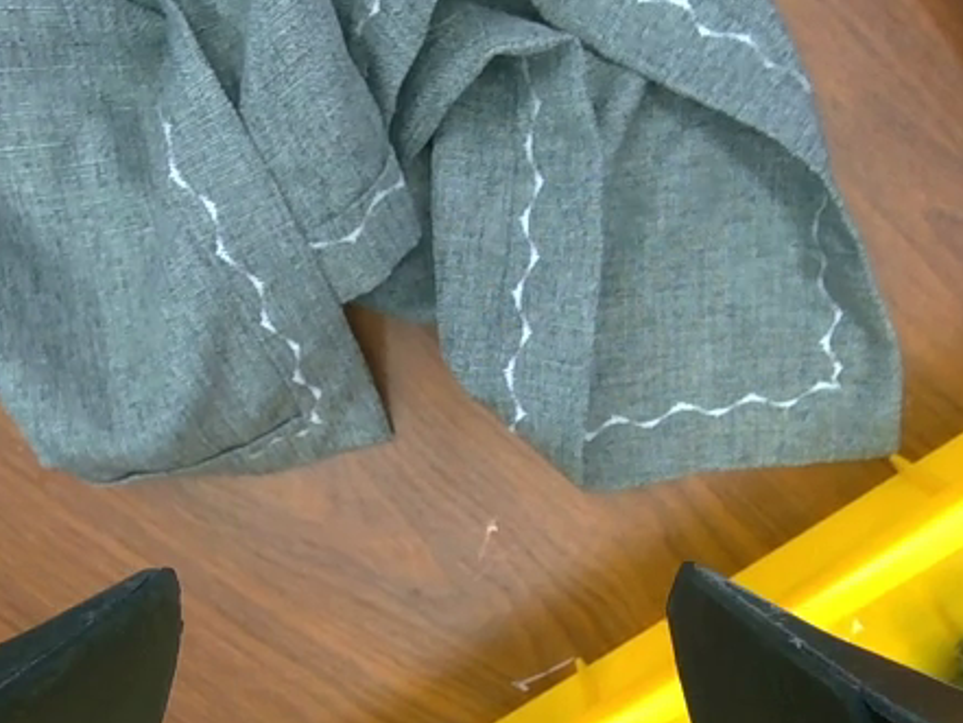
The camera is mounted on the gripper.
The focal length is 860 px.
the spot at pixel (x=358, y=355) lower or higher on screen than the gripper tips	higher
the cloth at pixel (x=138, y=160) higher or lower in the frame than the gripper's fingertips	higher
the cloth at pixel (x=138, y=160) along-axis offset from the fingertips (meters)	0.147
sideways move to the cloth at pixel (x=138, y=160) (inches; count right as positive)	-3.3
